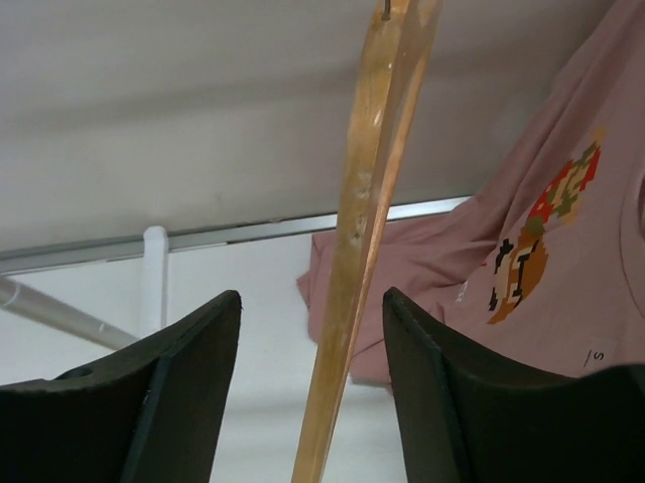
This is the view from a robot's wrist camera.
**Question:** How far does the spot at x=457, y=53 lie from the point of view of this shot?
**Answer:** about 0.395 meters

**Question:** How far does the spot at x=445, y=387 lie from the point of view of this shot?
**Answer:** about 0.072 meters

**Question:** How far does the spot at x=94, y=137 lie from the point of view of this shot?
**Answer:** about 0.443 meters

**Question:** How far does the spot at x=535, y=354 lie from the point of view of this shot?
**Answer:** about 0.277 meters

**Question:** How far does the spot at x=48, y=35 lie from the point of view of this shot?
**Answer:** about 0.340 meters

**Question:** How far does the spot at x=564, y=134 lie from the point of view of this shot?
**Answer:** about 0.379 meters

